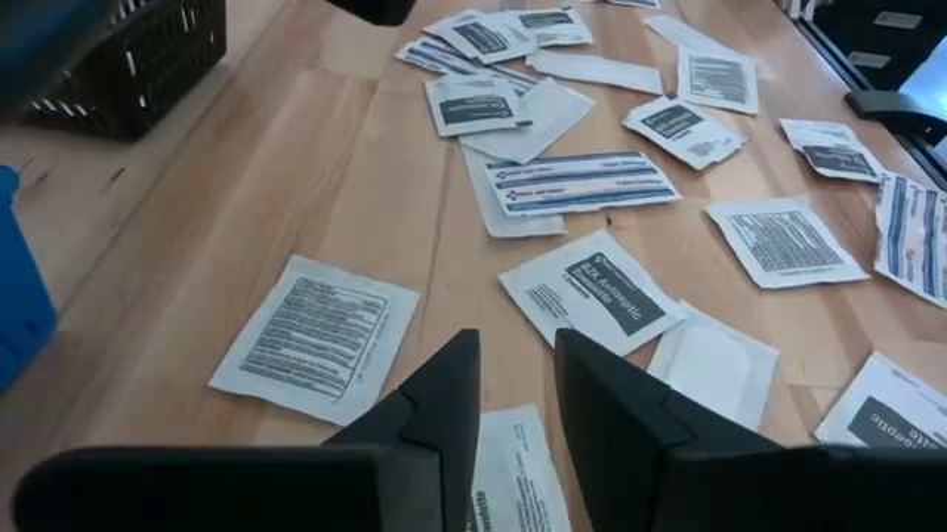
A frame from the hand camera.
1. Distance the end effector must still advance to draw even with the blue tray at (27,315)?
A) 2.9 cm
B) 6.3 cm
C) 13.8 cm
A
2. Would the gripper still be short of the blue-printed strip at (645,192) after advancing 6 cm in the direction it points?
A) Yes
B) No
A
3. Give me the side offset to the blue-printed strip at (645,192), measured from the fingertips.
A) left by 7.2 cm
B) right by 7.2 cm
B
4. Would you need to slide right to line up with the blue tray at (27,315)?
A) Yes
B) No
B
